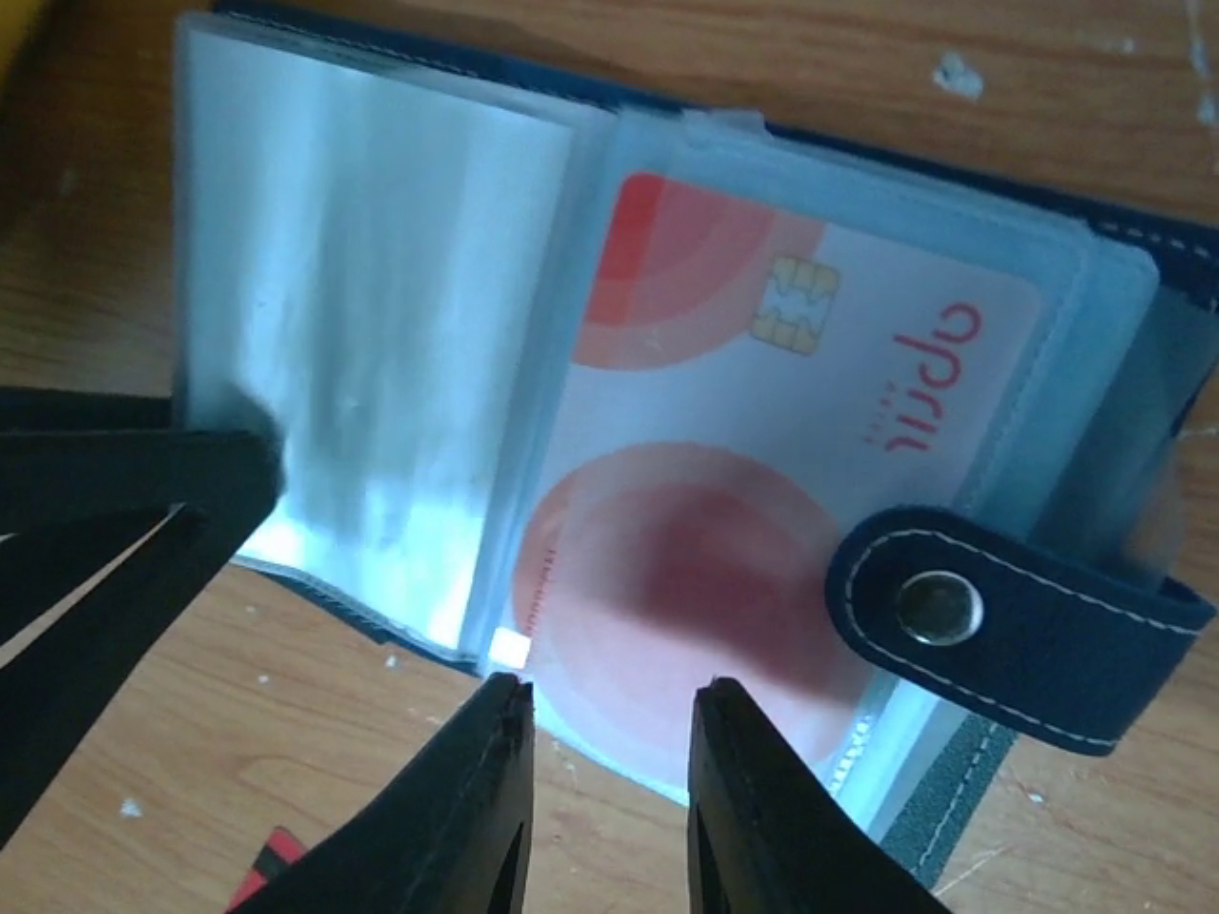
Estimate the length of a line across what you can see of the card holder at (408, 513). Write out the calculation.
Actual size ≈ 15.8 cm
Opposite edges: (184, 332), (1170, 580)
Size in pixels = √((1170 − 184)² + (580 − 332)²) = 1017 px
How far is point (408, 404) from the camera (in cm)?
12.4
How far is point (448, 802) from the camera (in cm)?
6.1
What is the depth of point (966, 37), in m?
0.093
